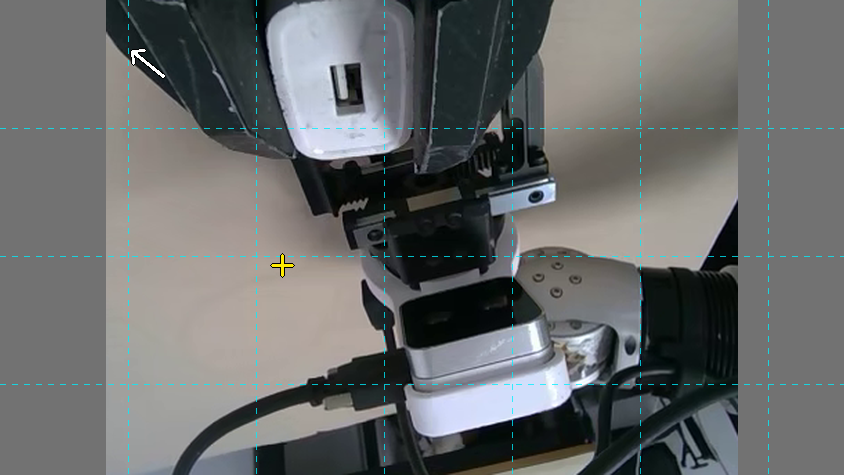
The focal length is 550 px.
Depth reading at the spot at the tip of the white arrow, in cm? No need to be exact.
6 centimetres
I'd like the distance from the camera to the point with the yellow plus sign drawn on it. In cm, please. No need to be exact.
33 centimetres
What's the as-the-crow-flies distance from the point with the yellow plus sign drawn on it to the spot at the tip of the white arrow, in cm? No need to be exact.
27 centimetres
